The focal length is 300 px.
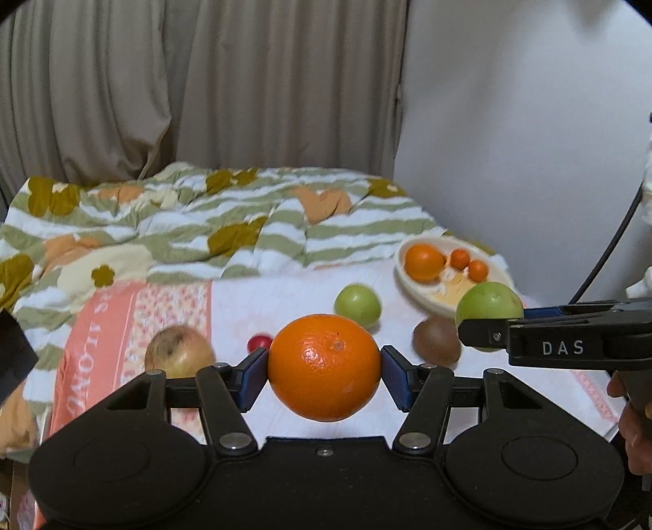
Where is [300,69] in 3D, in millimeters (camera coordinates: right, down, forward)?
(-118, -994, 1159)

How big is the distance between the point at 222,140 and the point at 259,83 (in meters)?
0.331

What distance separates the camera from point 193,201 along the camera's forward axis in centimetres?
102.3

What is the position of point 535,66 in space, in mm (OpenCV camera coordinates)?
(652, -679, 591)

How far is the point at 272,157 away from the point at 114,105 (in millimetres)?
831

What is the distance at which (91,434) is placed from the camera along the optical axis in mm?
51

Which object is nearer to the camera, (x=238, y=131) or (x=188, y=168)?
(x=188, y=168)

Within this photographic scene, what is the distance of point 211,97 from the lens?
44.30 inches

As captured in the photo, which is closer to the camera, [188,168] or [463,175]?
[463,175]

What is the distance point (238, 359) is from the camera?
0.314m

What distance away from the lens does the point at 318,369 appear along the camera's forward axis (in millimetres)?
126

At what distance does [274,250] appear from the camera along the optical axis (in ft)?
2.389

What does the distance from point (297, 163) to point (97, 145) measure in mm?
1007

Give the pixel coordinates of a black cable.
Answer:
(607, 252)

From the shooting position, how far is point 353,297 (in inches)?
13.61

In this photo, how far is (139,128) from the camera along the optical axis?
0.980 metres

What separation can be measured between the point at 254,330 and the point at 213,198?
0.848 m

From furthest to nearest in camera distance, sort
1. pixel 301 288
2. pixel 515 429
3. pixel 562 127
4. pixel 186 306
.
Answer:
pixel 562 127 > pixel 301 288 > pixel 186 306 > pixel 515 429
